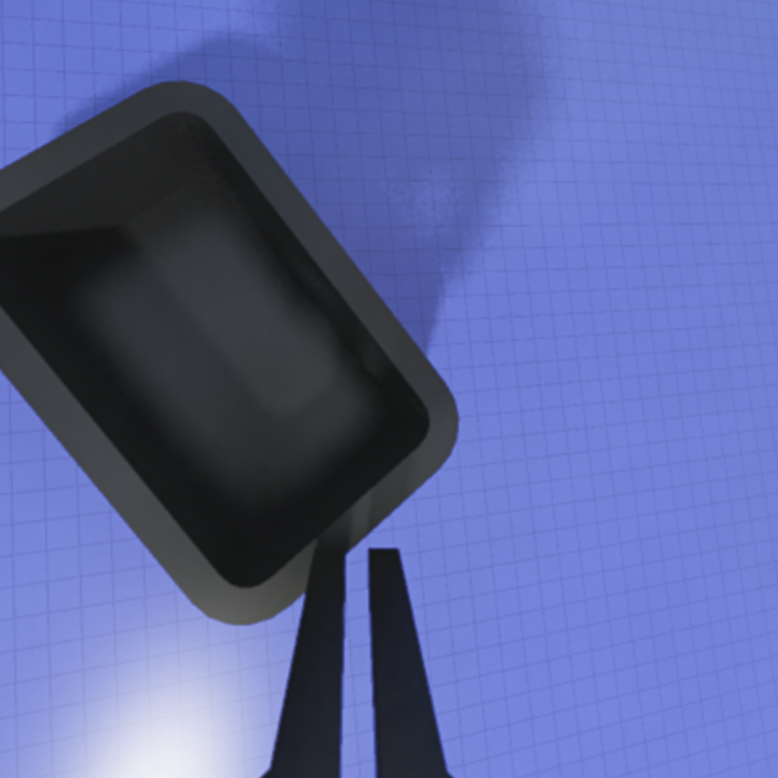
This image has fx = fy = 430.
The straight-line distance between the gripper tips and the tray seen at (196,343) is 8cm.
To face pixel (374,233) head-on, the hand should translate 1cm to the right and 8cm up.
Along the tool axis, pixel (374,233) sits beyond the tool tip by 7cm.
